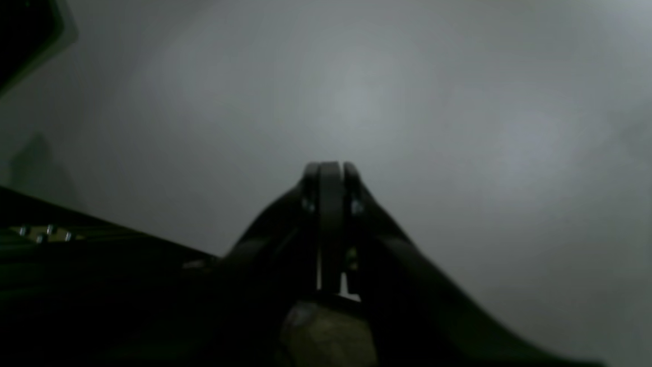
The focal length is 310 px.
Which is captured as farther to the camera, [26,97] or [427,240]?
[26,97]

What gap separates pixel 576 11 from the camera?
0.189 m

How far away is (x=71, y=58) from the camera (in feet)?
0.989

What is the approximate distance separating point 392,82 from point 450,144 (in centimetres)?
6.0

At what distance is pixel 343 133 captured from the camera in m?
0.222

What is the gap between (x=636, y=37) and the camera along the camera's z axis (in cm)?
17.7

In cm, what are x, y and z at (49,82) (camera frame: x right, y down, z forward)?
(-28.2, -10.4, 30.7)

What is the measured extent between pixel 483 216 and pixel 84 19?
0.406 m

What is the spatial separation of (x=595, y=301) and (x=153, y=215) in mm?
307

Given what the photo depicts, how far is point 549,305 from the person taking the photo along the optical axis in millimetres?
174

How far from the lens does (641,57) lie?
176 mm

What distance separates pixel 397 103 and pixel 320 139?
0.061 m

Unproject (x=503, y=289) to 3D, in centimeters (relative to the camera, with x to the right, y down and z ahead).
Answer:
(10.8, 6.4, 18.2)

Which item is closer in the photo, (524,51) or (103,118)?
(524,51)

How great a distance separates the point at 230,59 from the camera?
0.250 metres

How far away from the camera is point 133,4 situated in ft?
0.942

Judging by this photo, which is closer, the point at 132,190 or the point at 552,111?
the point at 552,111

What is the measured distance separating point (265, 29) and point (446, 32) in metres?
0.138

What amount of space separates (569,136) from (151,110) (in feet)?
1.019

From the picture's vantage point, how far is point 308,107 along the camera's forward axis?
231mm

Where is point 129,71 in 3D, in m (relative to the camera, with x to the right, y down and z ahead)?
(-0.178, -0.101, 0.275)
